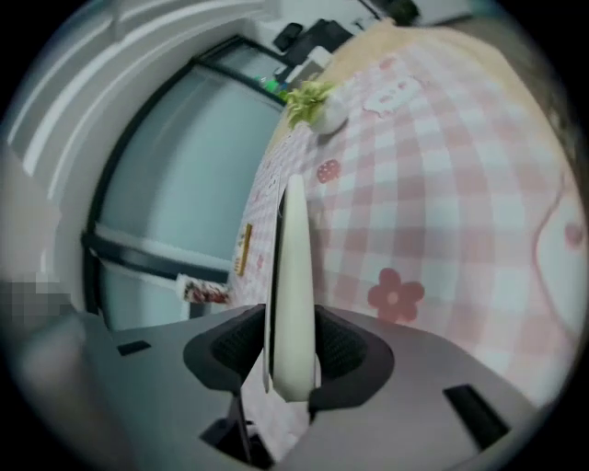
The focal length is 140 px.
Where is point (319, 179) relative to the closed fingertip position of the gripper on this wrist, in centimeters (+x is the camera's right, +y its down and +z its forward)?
(4.3, -12.9, 7.0)

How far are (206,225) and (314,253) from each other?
3.130ft

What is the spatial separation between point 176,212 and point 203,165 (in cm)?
38.1

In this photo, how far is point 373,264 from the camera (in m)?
0.093

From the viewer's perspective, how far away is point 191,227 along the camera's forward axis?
2.682 feet

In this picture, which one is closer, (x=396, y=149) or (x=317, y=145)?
(x=396, y=149)

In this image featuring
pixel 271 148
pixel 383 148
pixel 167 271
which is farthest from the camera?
pixel 167 271

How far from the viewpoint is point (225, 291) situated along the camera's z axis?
44.0 cm

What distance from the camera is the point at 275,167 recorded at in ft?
1.214

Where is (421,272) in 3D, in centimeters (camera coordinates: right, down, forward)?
(7.6, 2.2, 6.4)

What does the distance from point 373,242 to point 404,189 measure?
1.85 inches

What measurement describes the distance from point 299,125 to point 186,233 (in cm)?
91.9

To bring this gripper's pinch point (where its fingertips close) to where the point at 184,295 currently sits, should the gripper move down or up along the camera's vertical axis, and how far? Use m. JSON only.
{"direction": "down", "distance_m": 0.135}

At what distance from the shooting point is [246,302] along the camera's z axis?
300mm

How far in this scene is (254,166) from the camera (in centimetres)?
102.7

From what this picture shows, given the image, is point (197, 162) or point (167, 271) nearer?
point (167, 271)

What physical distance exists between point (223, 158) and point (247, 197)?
1.150 ft

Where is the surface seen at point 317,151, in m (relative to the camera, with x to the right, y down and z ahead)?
(0.040, -0.136, 0.200)

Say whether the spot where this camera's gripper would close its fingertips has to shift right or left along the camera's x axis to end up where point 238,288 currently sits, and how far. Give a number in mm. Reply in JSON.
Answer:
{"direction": "left", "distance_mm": 152}

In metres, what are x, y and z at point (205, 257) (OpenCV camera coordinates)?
(-0.603, 0.143, 0.864)

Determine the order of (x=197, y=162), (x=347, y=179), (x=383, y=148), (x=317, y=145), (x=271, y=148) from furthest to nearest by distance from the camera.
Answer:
(x=197, y=162) → (x=271, y=148) → (x=317, y=145) → (x=347, y=179) → (x=383, y=148)

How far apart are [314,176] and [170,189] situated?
103.2 cm

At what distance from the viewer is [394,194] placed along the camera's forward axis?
9.0cm

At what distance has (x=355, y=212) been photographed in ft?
0.385

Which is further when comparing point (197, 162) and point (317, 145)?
point (197, 162)

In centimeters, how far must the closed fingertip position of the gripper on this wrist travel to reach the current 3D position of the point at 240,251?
32.7

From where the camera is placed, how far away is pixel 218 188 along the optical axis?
2.950ft
